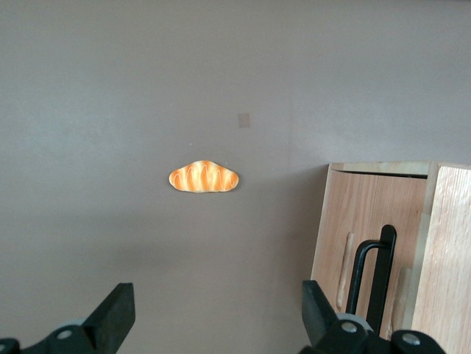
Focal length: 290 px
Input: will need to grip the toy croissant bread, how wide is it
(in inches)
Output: 2.4 in
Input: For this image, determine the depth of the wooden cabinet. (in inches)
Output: 10.5 in
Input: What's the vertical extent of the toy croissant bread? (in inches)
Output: 1.4 in
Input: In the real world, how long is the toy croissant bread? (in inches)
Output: 5.2 in
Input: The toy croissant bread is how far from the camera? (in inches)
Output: 21.6 in
